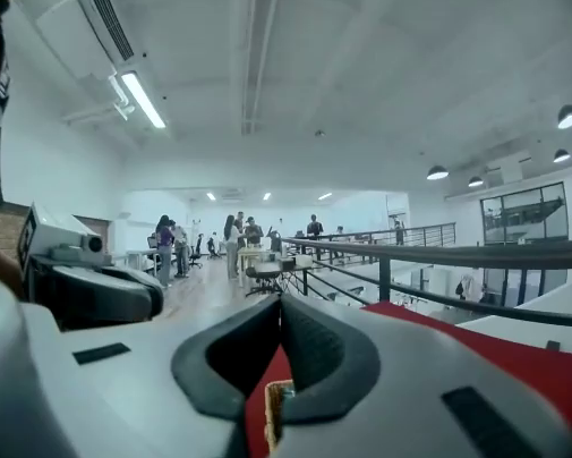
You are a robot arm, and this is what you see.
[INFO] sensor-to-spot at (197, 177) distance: 11 feet
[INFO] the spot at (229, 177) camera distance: 12 feet
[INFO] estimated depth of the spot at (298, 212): 18 feet
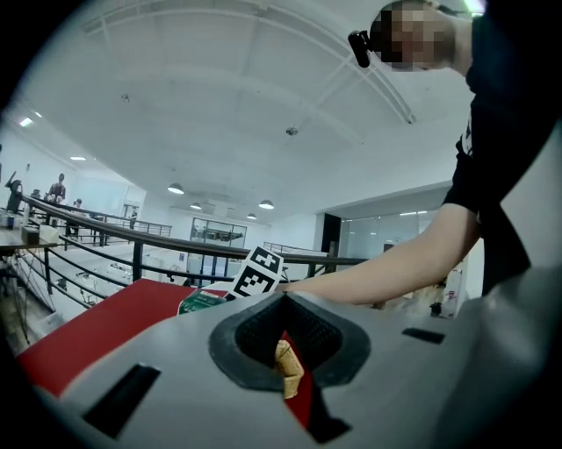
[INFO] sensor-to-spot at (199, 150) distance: 12 feet
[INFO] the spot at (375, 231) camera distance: 13 feet
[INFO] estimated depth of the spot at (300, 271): 9 feet
